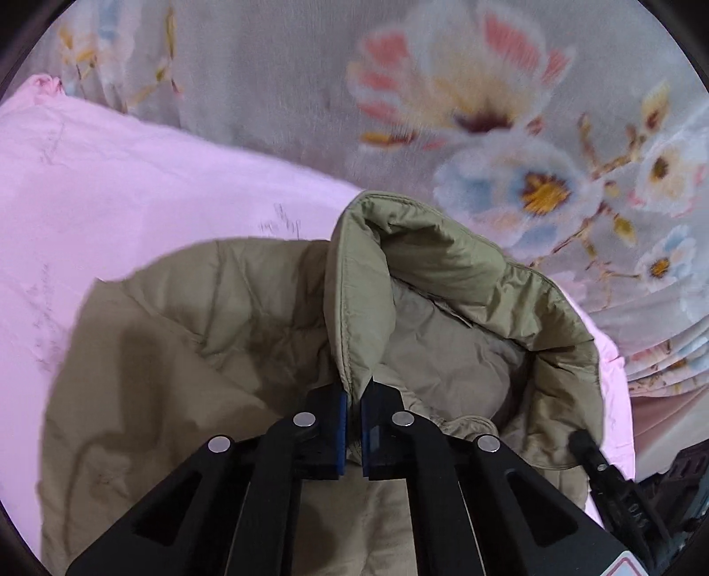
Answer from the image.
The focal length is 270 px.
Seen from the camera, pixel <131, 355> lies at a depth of 11 centimeters.
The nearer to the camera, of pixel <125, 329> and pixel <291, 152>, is pixel <125, 329>.
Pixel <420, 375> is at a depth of 18 centimeters.
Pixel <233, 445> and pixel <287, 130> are 29 centimeters apart.
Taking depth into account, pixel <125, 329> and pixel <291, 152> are 25 centimeters apart.
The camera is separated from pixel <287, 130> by 25 centimeters.
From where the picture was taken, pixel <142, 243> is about 16 centimeters away.
